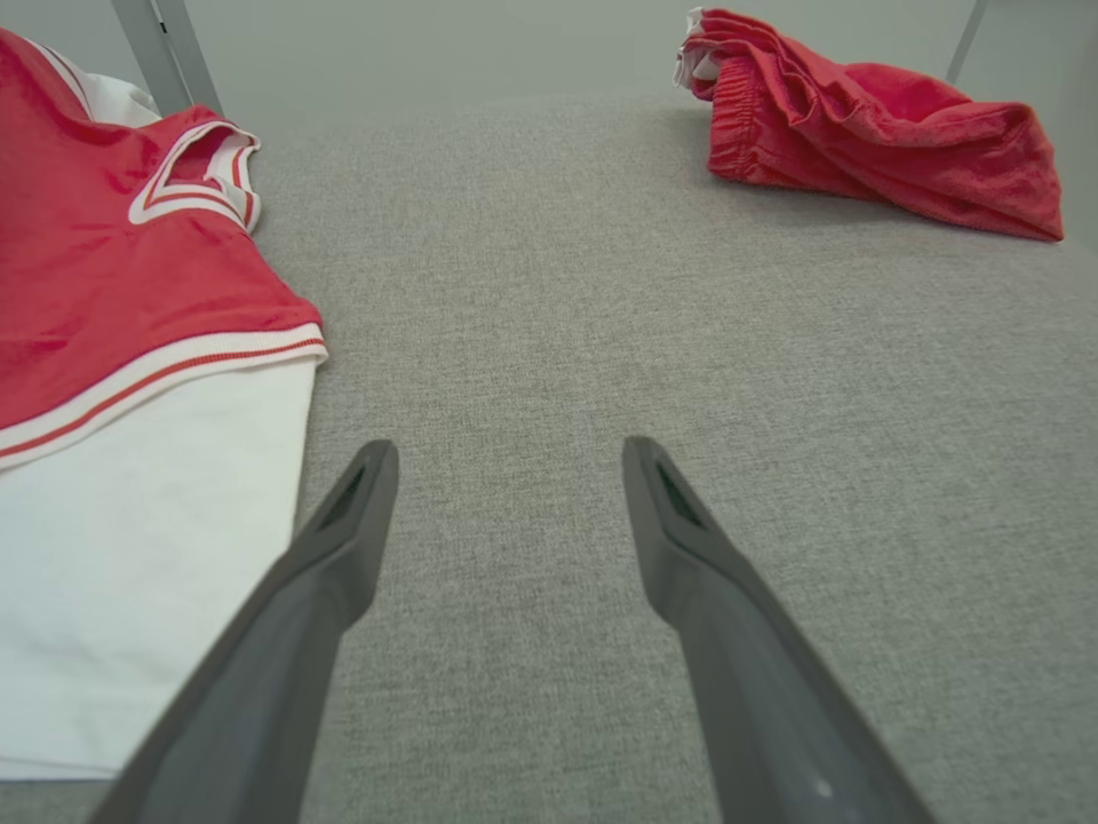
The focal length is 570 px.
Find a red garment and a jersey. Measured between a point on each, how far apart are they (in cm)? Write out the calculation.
Red garment: at (861, 129), depth ≈ 21.3 cm
Jersey: at (13, 270), depth ≈ 21.4 cm
Offset across the image ≈ 33.4 cm
Depth offset = 21.4 - 21.3 = 0.1 cm
Straight-line distance = sqrt(offset across the image^2 + depth offset^2) = sqrt(33.4^2 + 0.1^2) = 33.4 cm
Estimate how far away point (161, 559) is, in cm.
15.0
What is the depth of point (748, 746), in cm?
6.3
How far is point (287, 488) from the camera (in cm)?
16.2
